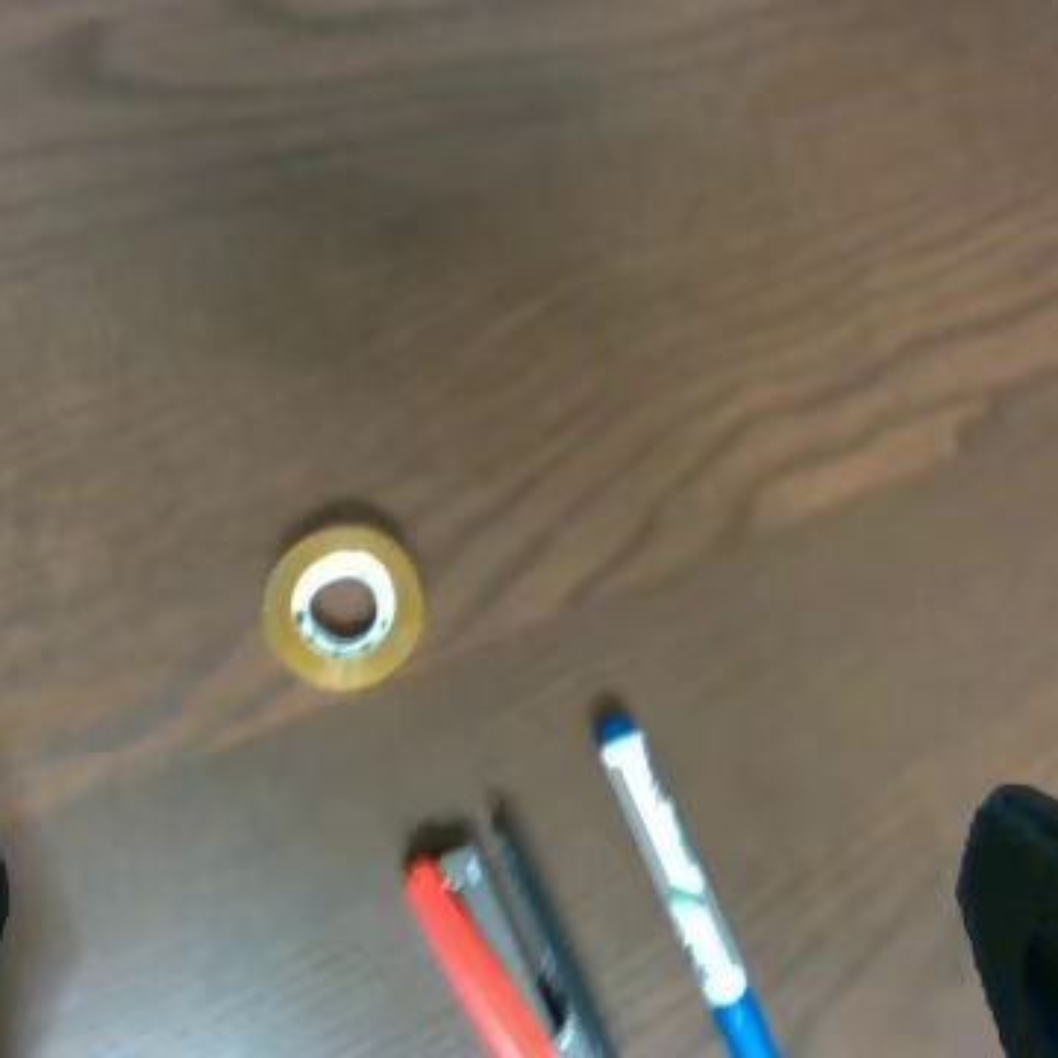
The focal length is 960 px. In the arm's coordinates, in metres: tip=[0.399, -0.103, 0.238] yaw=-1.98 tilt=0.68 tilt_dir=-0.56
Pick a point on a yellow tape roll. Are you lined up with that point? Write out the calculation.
Yellow tape roll: pixel (342, 659)
Where the gripper would land if it went straight down: (369, 795)
Offset right in the picture ≈ -0.011 m
Offset up in the picture ≈ 0.045 m
Picture right, in the arm's axes = (cos(yaw), sin(yaw)) = (cos(-1.98), sin(-1.98)) = (-0.398, -0.917)
Picture up, in the arm's axes = (-sin(yaw), cos(yaw)) = (0.917, -0.398)
Move = offset right × picture right + offset up × picture up = -0.011 × (-0.398, -0.917) + 0.045 × (0.917, -0.398) = (0.046, -0.008) m
Target = tip + move = (0.399, -0.103) + (0.046, -0.008) = (0.445, -0.111) m
Length of the move = √(0.046² + (-0.008)²) = 0.047 m
Lined up (within 0.02 m)? 0.047 ≥ 0.02, so no
